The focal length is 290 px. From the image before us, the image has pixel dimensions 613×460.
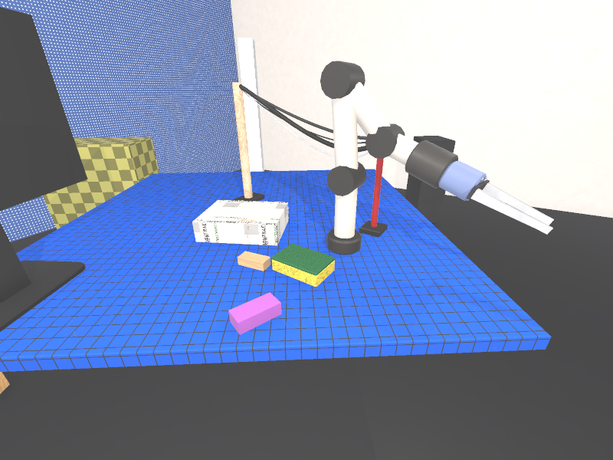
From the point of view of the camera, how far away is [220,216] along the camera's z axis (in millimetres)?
727

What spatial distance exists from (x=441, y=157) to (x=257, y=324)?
426mm

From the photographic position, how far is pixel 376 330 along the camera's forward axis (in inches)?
17.73

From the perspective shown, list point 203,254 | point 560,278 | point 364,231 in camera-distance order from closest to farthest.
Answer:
point 203,254 < point 364,231 < point 560,278

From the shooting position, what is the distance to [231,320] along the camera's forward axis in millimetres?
460

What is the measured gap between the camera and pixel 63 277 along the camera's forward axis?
0.570m

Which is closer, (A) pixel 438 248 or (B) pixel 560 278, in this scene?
(A) pixel 438 248

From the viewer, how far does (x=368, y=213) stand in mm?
881

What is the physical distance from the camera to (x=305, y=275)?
55.3 centimetres

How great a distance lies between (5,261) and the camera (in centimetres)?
50.9

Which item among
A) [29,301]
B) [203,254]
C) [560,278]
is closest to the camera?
[29,301]

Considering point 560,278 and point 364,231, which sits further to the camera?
point 560,278

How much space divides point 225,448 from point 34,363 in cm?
68.3

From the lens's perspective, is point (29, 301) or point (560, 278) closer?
point (29, 301)

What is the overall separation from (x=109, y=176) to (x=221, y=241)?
107.9cm

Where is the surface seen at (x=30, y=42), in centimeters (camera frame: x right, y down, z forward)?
(-54.3, -36.8, 56.9)

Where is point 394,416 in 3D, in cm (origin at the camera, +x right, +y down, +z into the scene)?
(29.2, 62.2, 96.6)

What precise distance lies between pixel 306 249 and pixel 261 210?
0.682 ft

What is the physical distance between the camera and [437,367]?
1135 millimetres

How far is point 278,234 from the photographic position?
2.322ft

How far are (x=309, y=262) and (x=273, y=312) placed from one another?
5.27 inches

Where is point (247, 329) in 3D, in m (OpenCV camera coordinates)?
(-0.092, 0.154, 0.449)

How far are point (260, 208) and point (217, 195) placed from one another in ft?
1.152
